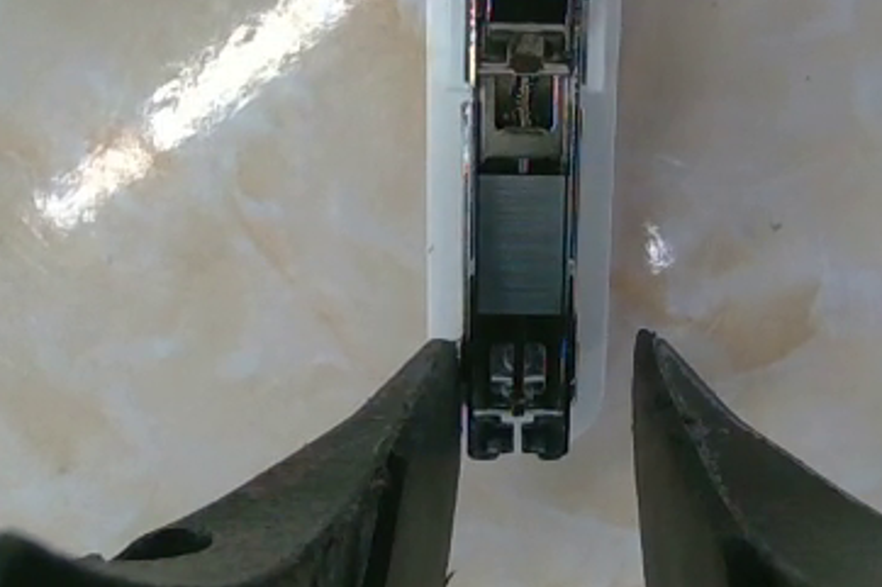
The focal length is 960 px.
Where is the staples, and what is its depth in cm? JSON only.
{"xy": [520, 239], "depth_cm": 13.2}
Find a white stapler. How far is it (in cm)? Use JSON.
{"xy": [520, 3], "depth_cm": 12.0}
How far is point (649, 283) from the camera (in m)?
0.167
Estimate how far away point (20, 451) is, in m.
0.166
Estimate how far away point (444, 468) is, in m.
0.121
